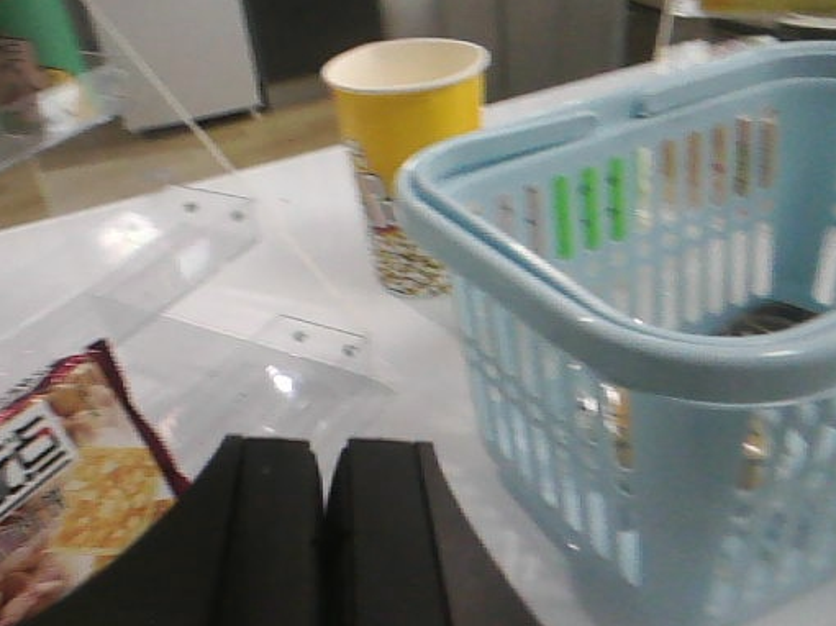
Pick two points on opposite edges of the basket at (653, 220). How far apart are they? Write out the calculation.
Physical span ~ 27.4 cm
Edges: (613, 93), (785, 599)
Span in pixels = sqrt((785 - 613)**2 + (599 - 93)**2) = 534 px
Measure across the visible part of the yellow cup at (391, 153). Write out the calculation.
Physical span ~ 17.7 cm
Edges: (375, 262), (409, 40)
Span in pixels = sqrt((409 - 375)**2 + (262 - 40)**2) = 225 px
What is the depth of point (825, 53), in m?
0.471
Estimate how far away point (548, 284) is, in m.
0.303
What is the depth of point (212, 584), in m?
0.079
